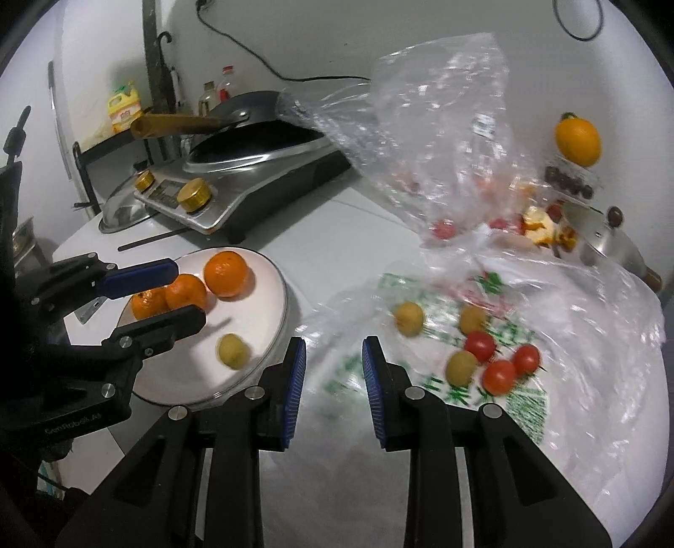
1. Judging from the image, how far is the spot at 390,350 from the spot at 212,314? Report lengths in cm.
16.4cm
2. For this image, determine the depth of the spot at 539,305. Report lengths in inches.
6.8in
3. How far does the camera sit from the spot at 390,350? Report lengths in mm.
198mm
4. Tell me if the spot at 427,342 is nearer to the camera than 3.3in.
no
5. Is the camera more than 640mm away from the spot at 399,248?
no
